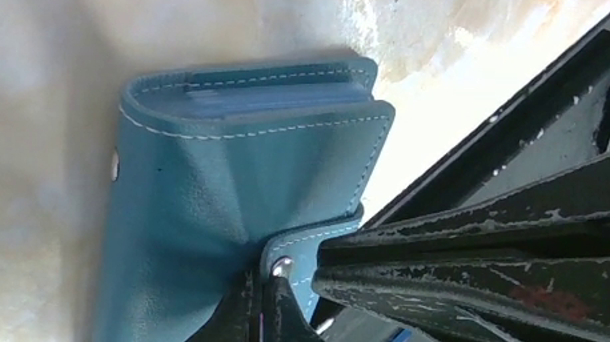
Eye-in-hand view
Prompt: Hey, is the hand aimed at the wallet to within about 27 mm?
Response: no

